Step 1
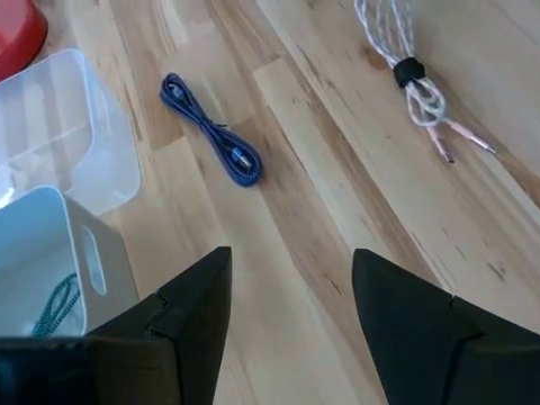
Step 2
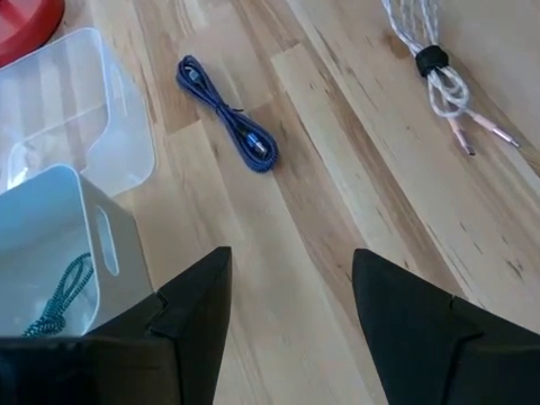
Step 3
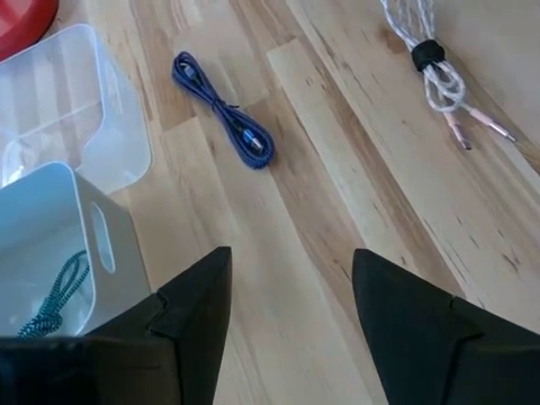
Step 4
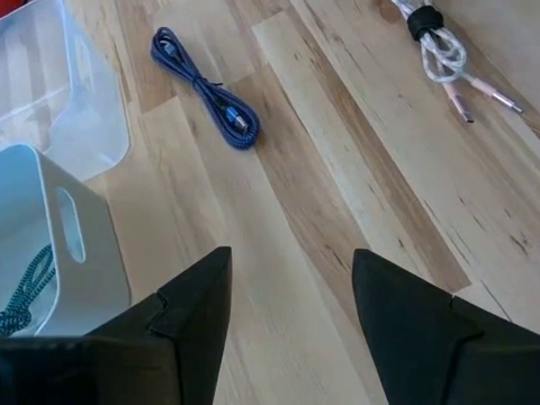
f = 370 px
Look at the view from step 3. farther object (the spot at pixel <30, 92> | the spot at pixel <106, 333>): spot at pixel <30, 92>
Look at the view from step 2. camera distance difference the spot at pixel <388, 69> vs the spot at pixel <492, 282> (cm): 8.4
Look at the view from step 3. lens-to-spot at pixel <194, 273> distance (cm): 8.5
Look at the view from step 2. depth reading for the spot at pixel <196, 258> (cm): 31.4
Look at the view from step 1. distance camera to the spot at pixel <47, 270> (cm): 34.6
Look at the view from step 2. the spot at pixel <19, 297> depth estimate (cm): 34.2
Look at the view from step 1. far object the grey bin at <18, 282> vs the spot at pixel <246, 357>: grey bin at <18, 282>
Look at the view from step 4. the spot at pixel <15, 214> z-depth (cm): 30.9
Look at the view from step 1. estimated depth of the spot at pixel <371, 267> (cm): 9.1
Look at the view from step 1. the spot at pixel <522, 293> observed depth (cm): 24.5
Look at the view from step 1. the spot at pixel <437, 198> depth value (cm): 28.4
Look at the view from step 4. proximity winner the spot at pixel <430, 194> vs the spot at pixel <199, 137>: spot at pixel <430, 194>
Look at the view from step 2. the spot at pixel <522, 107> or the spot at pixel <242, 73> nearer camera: spot at pixel <522, 107>
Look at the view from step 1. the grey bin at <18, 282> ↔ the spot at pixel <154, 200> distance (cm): 15.5
